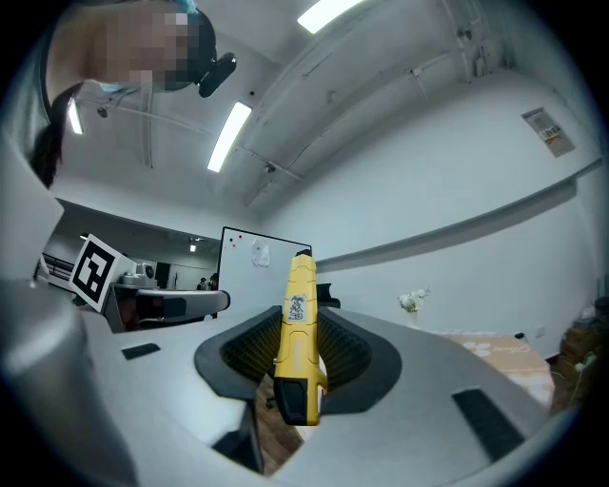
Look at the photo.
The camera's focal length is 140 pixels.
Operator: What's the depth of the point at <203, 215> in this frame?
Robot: 104.8 inches
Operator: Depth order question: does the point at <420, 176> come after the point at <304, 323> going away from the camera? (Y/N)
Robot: Y
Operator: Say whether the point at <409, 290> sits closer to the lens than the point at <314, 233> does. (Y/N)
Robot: Y
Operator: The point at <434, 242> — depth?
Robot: 41.3 inches
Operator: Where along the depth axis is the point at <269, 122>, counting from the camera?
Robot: 68.3 inches
